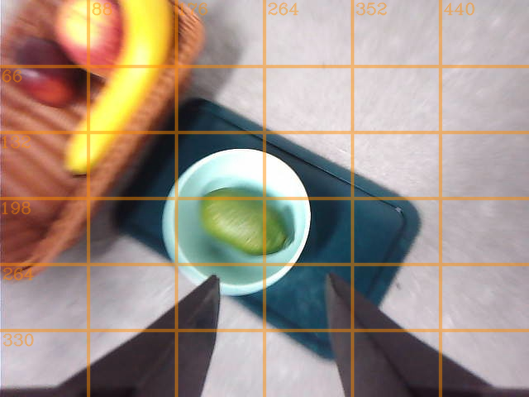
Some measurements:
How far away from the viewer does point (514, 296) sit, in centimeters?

32.4cm

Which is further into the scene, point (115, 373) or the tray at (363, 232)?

The tray at (363, 232)

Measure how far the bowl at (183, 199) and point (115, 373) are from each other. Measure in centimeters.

26.4cm

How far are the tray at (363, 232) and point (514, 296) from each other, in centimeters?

13.6cm

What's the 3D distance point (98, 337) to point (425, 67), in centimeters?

42.1cm

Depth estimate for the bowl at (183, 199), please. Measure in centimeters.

32.8cm

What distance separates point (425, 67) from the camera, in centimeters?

38.3cm

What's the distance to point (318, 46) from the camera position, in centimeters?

40.3cm

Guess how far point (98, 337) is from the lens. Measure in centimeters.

36.2cm

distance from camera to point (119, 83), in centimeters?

34.2cm

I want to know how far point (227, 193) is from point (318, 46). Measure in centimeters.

20.1cm

